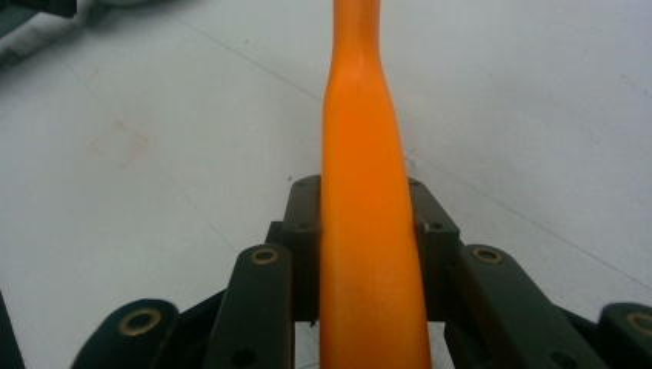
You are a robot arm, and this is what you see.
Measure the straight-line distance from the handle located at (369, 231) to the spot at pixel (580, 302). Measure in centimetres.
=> Close to 9.5 cm.
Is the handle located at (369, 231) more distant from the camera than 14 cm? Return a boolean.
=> False
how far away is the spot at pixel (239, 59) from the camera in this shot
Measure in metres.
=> Looks like 0.232 m.
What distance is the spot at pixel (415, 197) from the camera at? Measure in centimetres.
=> 9.2 cm from the camera.
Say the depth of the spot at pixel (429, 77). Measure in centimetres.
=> 18.2 cm, roughly.
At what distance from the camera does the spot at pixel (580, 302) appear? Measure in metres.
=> Around 0.118 m.
